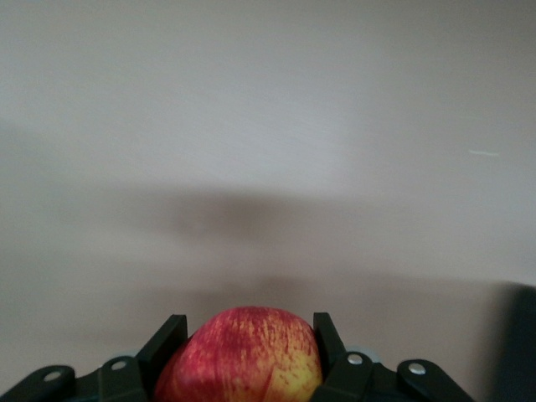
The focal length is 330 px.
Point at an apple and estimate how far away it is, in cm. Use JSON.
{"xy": [252, 353], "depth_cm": 11.1}
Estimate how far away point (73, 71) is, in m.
0.22
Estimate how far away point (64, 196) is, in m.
0.23
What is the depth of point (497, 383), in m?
0.26
